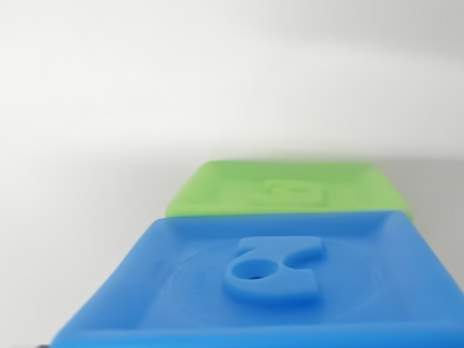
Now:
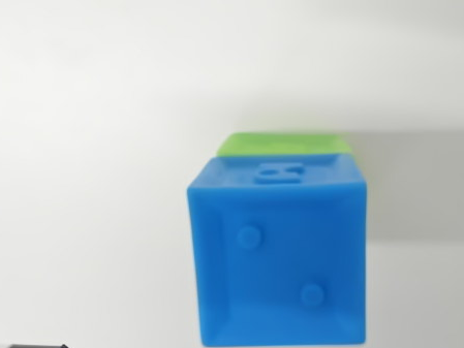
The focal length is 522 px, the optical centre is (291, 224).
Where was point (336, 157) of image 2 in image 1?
[382, 220]
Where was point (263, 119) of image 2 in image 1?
[253, 138]
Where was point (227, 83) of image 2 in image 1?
[197, 81]
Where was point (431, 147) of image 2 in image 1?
out of view
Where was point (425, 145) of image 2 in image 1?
out of view
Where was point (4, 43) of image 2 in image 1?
out of view
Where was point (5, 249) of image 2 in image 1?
out of view
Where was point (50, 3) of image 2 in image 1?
out of view
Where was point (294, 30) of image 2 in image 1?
out of view
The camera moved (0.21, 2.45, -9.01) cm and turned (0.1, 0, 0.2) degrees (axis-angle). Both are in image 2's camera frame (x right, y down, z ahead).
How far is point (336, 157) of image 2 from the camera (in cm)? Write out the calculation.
Match in image 1: (382, 220)
Lens distortion: small
With the camera's turn undone = (382, 220) rotated by (-0.1, 0, -0.2) degrees = (382, 221)
Disparity in y = 221 - 157 = 64 px
Pixels from centre = 221 - 224 = -3 px
Depth = (focal length * move down - pixels from centre * move ahead) / disparity = (522 * 2.45 - (-3) * (-9.01)) / 64 = (1278.9 - 27.03) / 64 = 1251.87 / 64 = 19.6 cm
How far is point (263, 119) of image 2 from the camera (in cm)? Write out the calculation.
Match in image 1: (253, 138)
Lens distortion: small
With the camera's turn undone = (253, 138) rotated by (-0.1, 0, -0.2) degrees = (253, 139)
Disparity in y = 139 - 119 = 20 px
Pixels from centre = 139 - 224 = -85 px
Depth = (focal length * move down - pixels from centre * move ahead) / disparity = (522 * 2.45 - (-85) * (-9.01)) / 20 = (1278.9 - 765.85) / 20 = 513.05 / 20 = 25.7 cm
